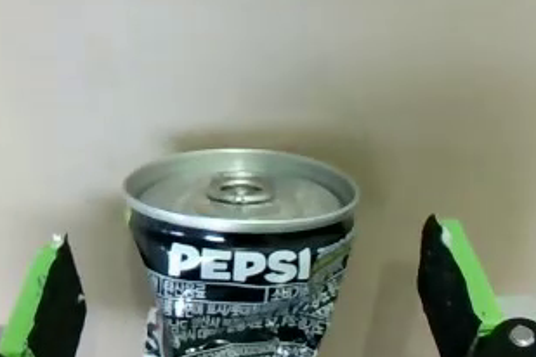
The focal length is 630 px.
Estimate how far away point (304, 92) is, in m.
0.160
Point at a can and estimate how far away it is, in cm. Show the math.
Location: (240, 316)
Edge pixels: (150, 310), (336, 292)
Size in pixels = sqrt((336 - 150)^2 + (310 - 292)^2) = 187 px
Physical size: about 4.0 cm
Depth = focal length * physical size / size in pixels = 630 * 4.0 / 187 = 13.5 cm
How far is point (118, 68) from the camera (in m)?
0.162
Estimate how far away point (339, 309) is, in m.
0.172
